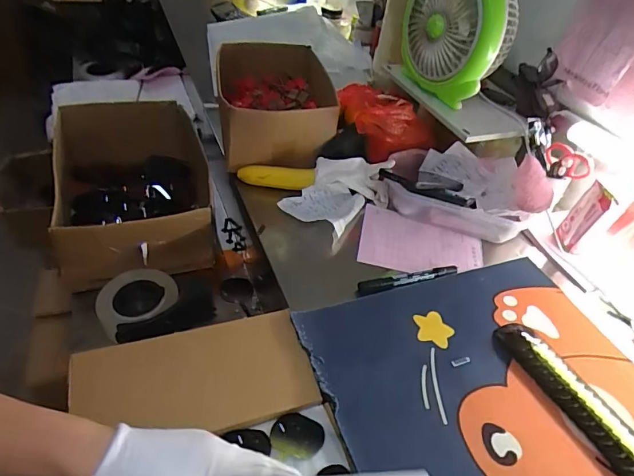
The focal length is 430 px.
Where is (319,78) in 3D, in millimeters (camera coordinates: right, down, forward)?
(6, -366, 995)

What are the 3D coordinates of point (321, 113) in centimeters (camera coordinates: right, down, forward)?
(0.9, -22.1, 77.3)

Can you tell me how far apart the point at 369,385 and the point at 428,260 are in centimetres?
24.3

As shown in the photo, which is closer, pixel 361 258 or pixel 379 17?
pixel 361 258

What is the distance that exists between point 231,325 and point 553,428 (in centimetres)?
40.9

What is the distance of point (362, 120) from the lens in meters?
0.80

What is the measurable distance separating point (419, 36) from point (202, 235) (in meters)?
0.53

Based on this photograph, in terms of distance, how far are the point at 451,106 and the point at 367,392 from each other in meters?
0.56

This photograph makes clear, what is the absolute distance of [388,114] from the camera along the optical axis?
0.76m

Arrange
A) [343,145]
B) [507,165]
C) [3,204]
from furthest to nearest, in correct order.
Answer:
[3,204]
[343,145]
[507,165]

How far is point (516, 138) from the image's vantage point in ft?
2.62

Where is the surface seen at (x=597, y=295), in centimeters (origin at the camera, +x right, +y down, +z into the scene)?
(45.1, 9.2, 70.0)

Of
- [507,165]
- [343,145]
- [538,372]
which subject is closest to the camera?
[538,372]

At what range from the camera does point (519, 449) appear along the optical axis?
0.49 metres

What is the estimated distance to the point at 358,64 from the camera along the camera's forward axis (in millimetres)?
1217

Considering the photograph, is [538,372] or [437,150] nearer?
[538,372]

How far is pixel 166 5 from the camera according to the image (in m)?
1.58

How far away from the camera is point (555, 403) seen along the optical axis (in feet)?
1.76

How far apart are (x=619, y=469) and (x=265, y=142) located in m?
0.68

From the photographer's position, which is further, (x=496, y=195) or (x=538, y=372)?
(x=496, y=195)

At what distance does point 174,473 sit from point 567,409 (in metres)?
0.46

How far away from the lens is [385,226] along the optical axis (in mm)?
755

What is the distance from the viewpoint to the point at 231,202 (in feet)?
3.40
